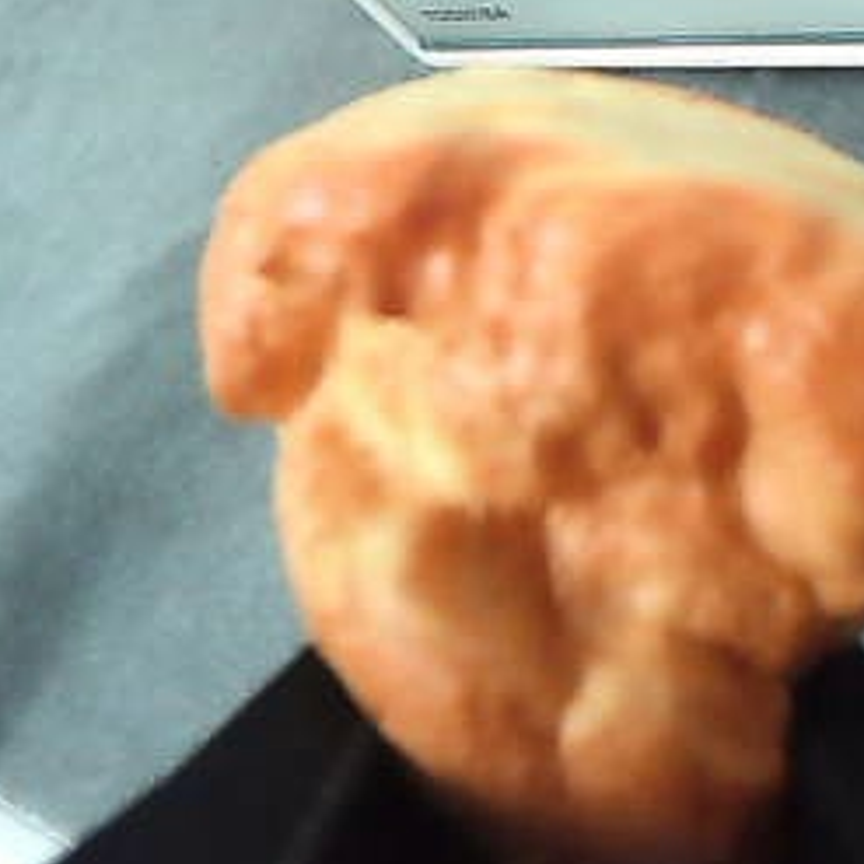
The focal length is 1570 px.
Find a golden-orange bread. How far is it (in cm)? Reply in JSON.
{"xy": [620, 372], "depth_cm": 8.4}
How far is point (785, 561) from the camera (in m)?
0.09
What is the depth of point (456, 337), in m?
0.09
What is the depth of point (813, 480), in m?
0.08
